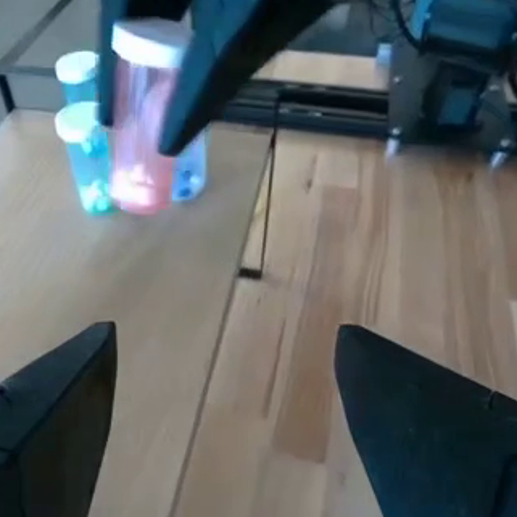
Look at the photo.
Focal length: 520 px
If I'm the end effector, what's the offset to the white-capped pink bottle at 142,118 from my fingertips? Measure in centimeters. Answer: 2.5 cm to the left, then 4.1 cm up, then 7.5 cm forward
